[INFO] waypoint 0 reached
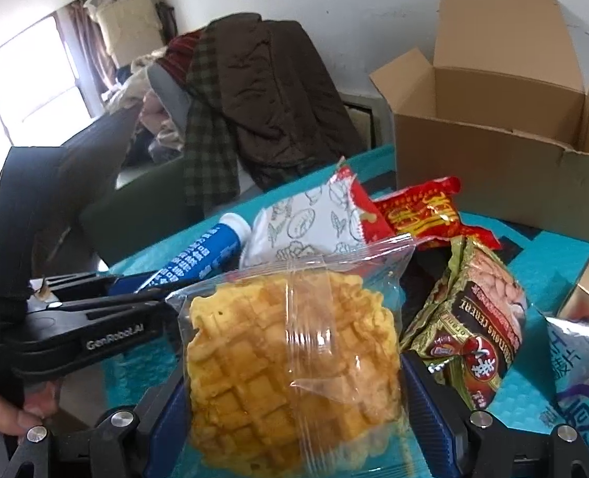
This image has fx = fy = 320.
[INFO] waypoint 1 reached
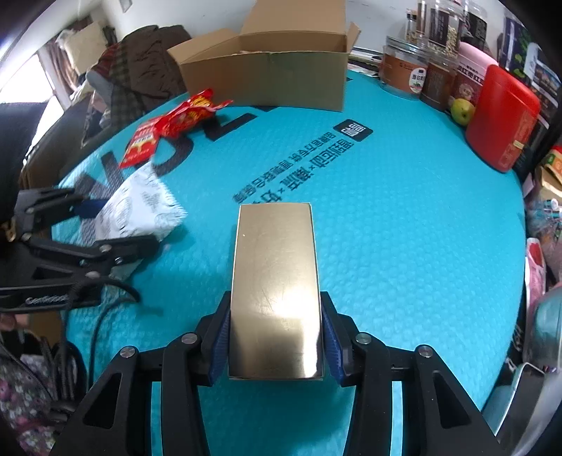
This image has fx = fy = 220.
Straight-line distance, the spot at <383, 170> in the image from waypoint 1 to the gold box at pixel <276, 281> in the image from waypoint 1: 16 cm.
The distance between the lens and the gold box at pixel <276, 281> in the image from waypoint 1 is 10 cm.
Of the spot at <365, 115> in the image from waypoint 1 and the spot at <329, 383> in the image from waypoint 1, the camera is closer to the spot at <329, 383> in the image from waypoint 1.
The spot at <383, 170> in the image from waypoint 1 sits 19 cm from the camera.
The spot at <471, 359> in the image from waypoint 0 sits 12 cm from the camera.
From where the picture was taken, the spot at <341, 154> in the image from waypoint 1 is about 20 cm away.
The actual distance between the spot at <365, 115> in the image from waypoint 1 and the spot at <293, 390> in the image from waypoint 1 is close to 31 cm.
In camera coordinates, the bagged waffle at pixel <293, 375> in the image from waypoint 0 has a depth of 9 cm.
